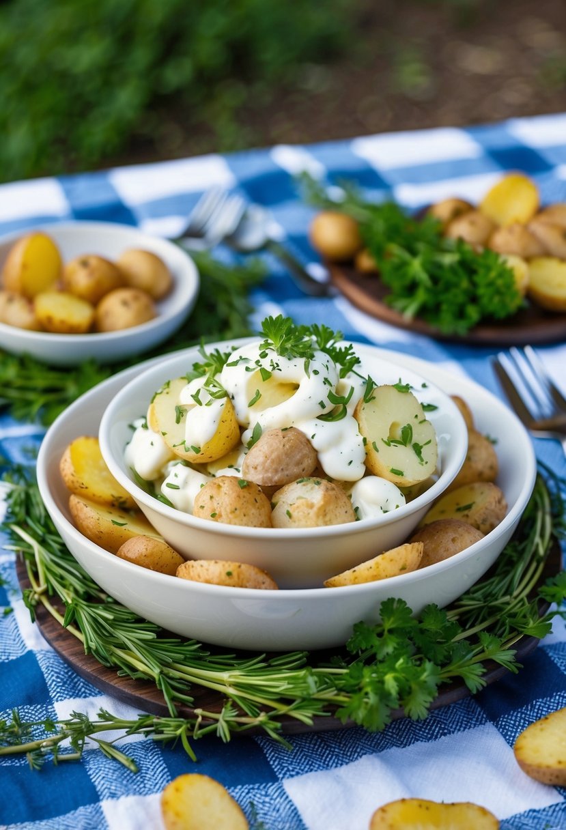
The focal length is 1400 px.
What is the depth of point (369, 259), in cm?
115.2
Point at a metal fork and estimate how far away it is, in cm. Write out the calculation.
Position in the image: (212, 219)
Edge pixels: (186, 246), (237, 194)
Span in pixels = sqrt((237 - 186)**2 + (246 - 194)**2) = 73 px
Real span ~ 6.5 cm
Distance from the camera = focal length * real span / span in pixels = 1400 * 6.5 / 73 = 124.7 cm
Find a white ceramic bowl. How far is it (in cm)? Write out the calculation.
Position in the image: (286, 607)
Edge pixels: (79, 561), (515, 527)
Span in pixels = sqrt((515 - 79)**2 + (561 - 527)**2) = 437 px
Real span ~ 22.4 cm
Distance from the camera = focal length * real span / span in pixels = 1400 * 22.4 / 437 = 71.8 cm
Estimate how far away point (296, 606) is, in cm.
68.9
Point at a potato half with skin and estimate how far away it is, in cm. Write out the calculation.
Position in the image: (397, 436)
Edge pixels: (376, 386), (418, 483)
Span in pixels = sqrt((418 - 376)**2 + (483 - 386)**2) = 106 px
Real span ~ 5.7 cm
Distance from the camera = focal length * real span / span in pixels = 1400 * 5.7 / 106 = 75.3 cm
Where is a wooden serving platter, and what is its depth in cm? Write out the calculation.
Position in the image: (211, 699)
Edge pixels: (75, 669), (535, 645)
Span in pixels = sqrt((535 - 75)**2 + (669 - 645)**2) = 461 px
Real span ~ 23.8 cm
Distance from the camera = focal length * real span / span in pixels = 1400 * 23.8 / 461 = 72.3 cm
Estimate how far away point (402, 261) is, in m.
1.101
